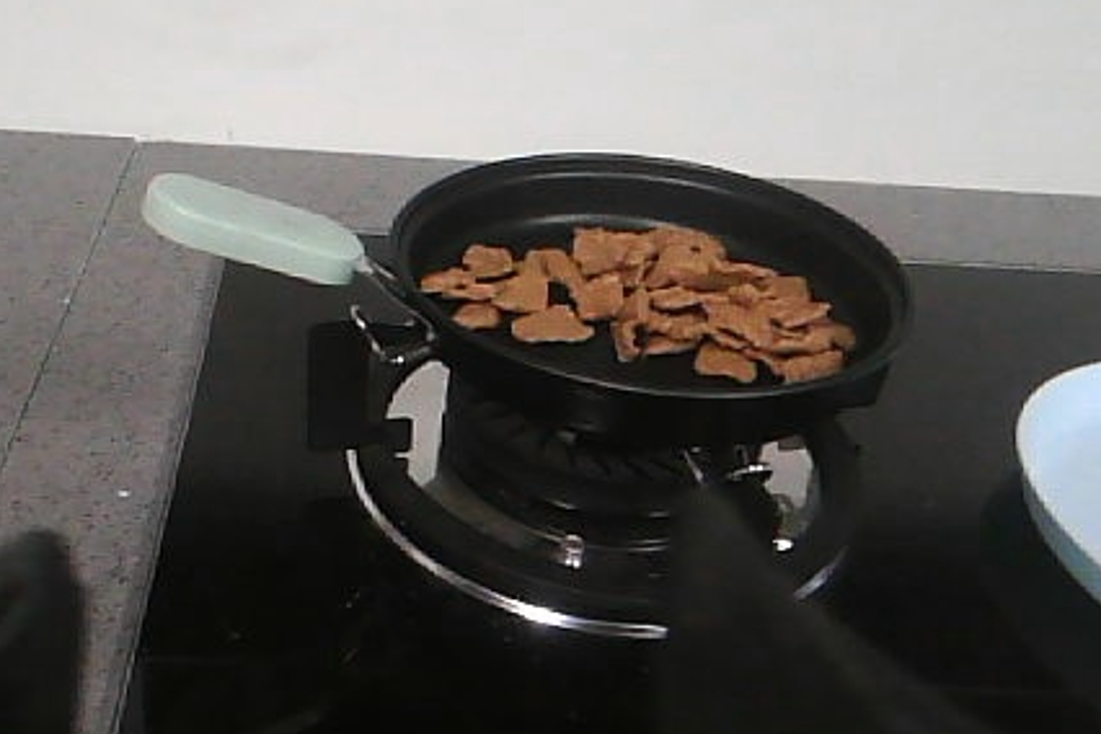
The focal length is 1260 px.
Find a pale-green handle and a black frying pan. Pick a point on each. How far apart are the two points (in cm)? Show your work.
Pale-green handle: pixel (213, 218), depth ≈ 34.8 cm
Black frying pan: pixel (518, 205), depth ≈ 46.8 cm
Gap across the image ≈ 9.6 cm
Depth gap = 46.8 − 34.8 = 12.0 cm
Total distance = √(gap across the image² + depth gap²) = √(9.6² + 12.0²) = 15.4 cm
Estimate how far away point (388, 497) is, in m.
0.412
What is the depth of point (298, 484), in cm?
43.5
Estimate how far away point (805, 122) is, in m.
0.680
